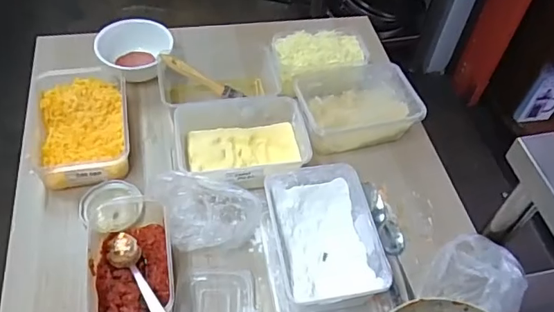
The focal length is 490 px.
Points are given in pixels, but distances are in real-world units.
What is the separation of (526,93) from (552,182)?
1441mm

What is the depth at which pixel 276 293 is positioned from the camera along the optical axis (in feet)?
1.942

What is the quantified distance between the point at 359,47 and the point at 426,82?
1.399 metres

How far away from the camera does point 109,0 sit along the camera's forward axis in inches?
90.00

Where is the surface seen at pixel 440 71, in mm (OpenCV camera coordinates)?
(680, -352, 2037)

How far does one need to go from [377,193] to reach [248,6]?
1.918m

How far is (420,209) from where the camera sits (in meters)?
0.686

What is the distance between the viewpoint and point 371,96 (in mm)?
756

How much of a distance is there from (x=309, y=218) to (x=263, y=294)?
0.368 ft

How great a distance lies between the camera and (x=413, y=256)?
2.119 ft

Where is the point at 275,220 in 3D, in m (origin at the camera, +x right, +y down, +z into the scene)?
(-0.002, 0.077, 0.593)

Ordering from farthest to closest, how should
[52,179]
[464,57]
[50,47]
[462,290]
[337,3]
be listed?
[464,57], [337,3], [50,47], [52,179], [462,290]

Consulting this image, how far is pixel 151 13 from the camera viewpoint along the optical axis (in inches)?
87.92

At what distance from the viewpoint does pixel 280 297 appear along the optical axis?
0.589 meters

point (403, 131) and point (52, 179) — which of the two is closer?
point (52, 179)

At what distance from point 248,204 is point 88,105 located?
0.300 metres

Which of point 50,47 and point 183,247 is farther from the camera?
point 50,47

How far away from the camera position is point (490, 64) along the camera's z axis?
73.27 inches

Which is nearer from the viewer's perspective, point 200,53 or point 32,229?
point 32,229

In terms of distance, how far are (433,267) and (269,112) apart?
0.316 metres

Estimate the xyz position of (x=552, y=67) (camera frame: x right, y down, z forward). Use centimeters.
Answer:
(95.1, -30.5, 169.4)

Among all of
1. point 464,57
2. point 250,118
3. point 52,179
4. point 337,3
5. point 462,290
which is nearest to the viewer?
point 462,290

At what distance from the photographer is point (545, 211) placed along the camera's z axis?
1.733 feet
